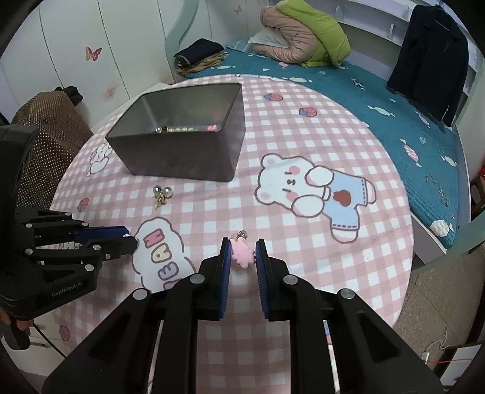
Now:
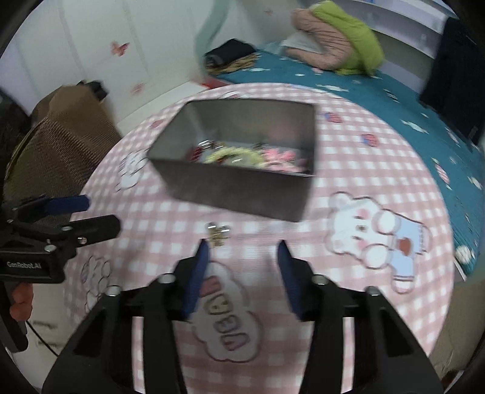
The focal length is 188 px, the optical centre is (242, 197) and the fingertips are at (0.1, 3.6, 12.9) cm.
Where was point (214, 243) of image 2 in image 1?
[159, 202]
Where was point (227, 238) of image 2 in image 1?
[169, 197]
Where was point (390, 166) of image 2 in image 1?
[328, 131]
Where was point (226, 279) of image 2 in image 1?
[167, 230]
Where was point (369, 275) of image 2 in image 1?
[302, 222]
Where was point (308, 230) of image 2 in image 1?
[237, 186]
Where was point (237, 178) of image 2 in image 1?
[172, 146]
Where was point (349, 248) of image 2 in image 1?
[277, 199]
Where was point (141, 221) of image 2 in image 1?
[105, 196]
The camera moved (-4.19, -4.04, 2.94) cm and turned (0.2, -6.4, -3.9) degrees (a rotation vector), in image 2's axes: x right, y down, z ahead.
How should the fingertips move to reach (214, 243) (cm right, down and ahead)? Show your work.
Match in image 1: (159, 202)
Lens distortion: small
Without the rotation = (159, 202) rotated by (-0.2, 6.4, 3.9) degrees = (183, 198)
Shift in y = 198 - 243 = -45 px
Pixels from centre = 198 - 197 = 1 px
Depth = (focal length * move down - pixels from centre * move ahead) / shift = (188 * (-4.04) - 1 * 2.94) / (-45) = (-759.52 - 2.94) / (-45) = -762.46 / (-45) = 16.9 cm
Right of the camera = (x - centre x) * depth / focal length = (214 - 242) * 16.9 / 188 = -2.5 cm
Down from the camera = (y - centre y) * depth / focal length = (243 - 197) * 16.9 / 188 = 4.1 cm
Offset = (right, down, depth) - fingertips = (-2.5, 4.1, 16.9) - (0.1, 3.6, 12.9) = (-2.6, 0.5, 4.0) cm
Would the fingertips close on that exact spot? no
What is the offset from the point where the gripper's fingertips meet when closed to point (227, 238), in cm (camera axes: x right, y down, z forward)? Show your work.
Match in image 1: (169, 197)
Lens distortion: small
Without the rotation = (169, 197) rotated by (-0.2, 6.4, 3.9) degrees = (192, 194)
Shift in y = 194 - 238 = -44 px
Pixels from centre = 194 - 197 = -3 px
Depth = (focal length * move down - pixels from centre * move ahead) / shift = (188 * (-4.04) - (-3) * 2.94) / (-44) = (-759.52 - (-8.82)) / (-44) = -750.7 / (-44) = 17.1 cm
Right of the camera = (x - centre x) * depth / focal length = (227 - 242) * 17.1 / 188 = -1.4 cm
Down from the camera = (y - centre y) * depth / focal length = (238 - 197) * 17.1 / 188 = 3.7 cm
Offset = (right, down, depth) - fingertips = (-1.4, 3.7, 17.1) - (0.1, 3.6, 12.9) = (-1.5, 0.1, 4.2) cm
Would the fingertips close on that exact spot? no
